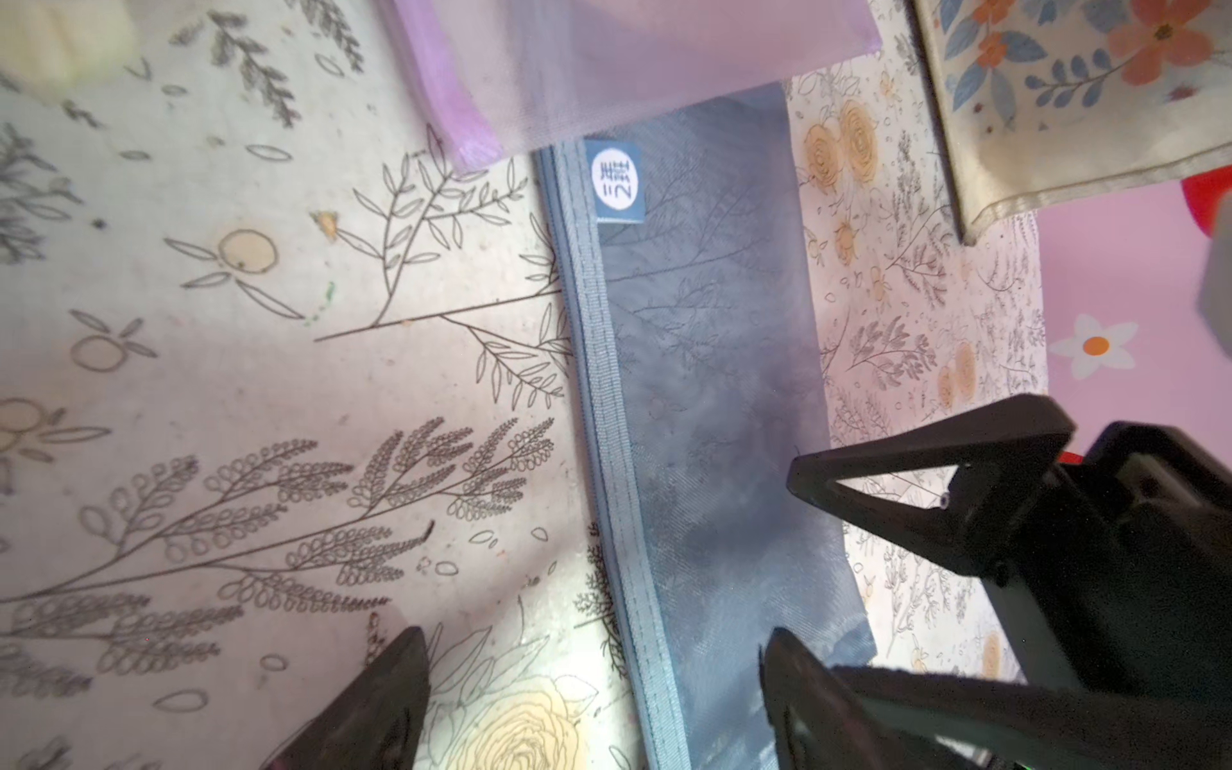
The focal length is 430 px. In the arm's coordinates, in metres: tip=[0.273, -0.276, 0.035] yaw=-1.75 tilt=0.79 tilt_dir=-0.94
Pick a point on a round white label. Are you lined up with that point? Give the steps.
Round white label: at (613, 172)
Going straight down, the gripper lands at: (549, 606)
Error right in the picture ≈ 0.018 m
Error up in the picture ≈ 0.116 m
Picture right, in the arm's axes = (cos(yaw), sin(yaw)) = (cos(-1.75), sin(-1.75)) = (-0.178, -0.984)
Picture up, in the arm's axes = (-sin(yaw), cos(yaw)) = (0.984, -0.178)
Move = error right × picture right + error up × picture up = 0.018 × (-0.178, -0.984) + 0.116 × (0.984, -0.178) = (0.111, -0.038) m
Goal = tip + move = (0.273, -0.276) + (0.111, -0.038) = (0.384, -0.314) m
Length of the move = √(0.111² + (-0.038)²) = 0.117 m
Lined up (within 0.02 m)? 0.117 ≥ 0.02, so no
